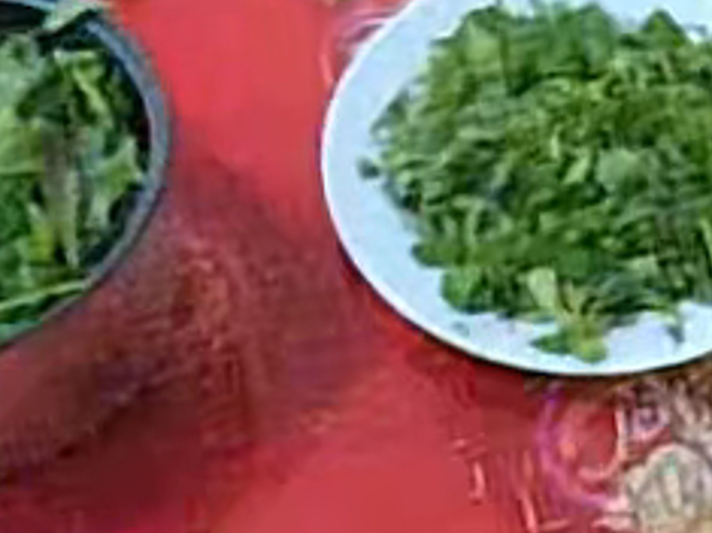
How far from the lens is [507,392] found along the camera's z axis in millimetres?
707

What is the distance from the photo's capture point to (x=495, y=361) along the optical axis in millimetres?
692

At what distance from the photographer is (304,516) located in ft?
2.254

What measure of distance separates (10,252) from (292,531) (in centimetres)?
15.0

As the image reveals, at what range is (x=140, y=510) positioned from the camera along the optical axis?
694 millimetres

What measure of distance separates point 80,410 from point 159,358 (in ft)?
0.120

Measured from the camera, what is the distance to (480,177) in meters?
0.703

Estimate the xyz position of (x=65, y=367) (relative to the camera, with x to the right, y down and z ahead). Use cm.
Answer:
(-11.5, 4.0, 72.9)

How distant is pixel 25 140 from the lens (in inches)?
26.04

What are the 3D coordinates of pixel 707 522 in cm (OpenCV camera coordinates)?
(12.9, 9.4, 64.8)

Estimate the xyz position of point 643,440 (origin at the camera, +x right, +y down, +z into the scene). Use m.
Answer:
(0.111, 0.067, 0.683)

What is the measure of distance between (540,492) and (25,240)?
0.213 m

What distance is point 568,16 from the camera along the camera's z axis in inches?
30.42

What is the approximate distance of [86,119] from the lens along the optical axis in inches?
27.20

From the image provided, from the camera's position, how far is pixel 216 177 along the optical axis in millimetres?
782
